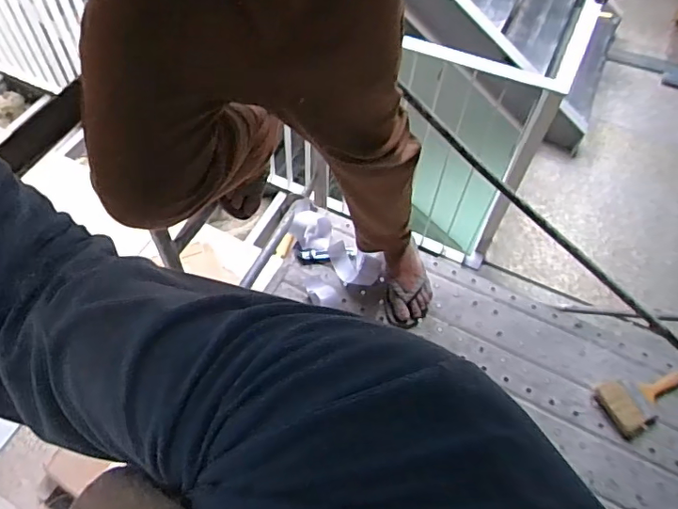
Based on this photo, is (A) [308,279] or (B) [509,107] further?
(B) [509,107]

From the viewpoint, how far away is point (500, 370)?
1.169 metres

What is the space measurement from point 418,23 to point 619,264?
1.361 metres

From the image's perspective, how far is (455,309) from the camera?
4.153 ft

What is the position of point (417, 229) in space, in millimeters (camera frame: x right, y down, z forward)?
(328, -112, 2316)

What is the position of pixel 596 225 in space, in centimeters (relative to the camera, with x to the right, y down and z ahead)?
(106.7, -12.7, 233.5)

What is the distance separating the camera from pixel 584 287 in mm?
2259

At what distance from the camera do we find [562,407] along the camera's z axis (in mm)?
1184

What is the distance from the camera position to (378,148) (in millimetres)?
896

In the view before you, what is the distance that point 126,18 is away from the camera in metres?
0.538

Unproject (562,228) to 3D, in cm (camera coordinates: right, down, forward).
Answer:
(97.2, -12.0, 243.5)

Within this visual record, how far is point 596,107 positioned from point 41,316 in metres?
2.716

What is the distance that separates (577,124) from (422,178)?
87.2 centimetres

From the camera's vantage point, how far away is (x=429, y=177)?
2.037 metres

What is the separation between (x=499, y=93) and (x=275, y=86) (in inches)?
53.75

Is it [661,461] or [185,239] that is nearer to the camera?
[185,239]

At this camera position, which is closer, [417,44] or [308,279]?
[308,279]

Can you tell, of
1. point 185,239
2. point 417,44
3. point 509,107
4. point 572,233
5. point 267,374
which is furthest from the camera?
point 572,233

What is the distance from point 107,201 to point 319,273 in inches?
31.01

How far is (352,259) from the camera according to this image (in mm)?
1308

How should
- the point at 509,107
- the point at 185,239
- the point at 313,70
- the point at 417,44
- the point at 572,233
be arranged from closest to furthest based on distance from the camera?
the point at 313,70, the point at 185,239, the point at 509,107, the point at 417,44, the point at 572,233

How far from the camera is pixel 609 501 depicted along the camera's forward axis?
1.112 meters

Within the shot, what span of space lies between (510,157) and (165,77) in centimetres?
159.6
